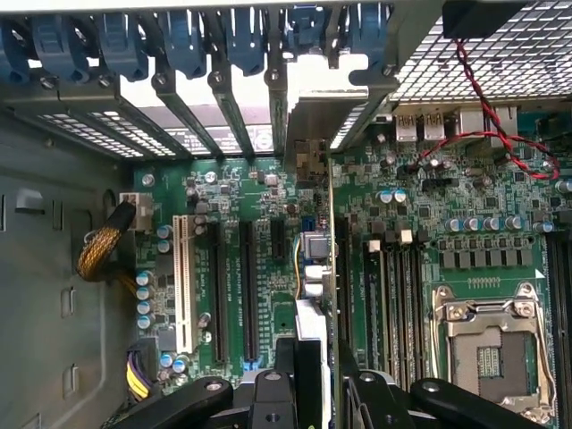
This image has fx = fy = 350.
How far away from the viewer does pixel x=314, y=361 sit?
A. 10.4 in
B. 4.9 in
B
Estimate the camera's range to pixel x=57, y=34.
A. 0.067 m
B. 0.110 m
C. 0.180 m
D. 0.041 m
B
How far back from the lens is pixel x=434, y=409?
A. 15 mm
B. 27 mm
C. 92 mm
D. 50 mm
C
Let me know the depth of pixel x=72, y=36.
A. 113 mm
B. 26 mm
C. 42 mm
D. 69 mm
A
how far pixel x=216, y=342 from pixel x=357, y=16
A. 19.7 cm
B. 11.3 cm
A
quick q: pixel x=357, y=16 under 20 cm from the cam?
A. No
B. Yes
B
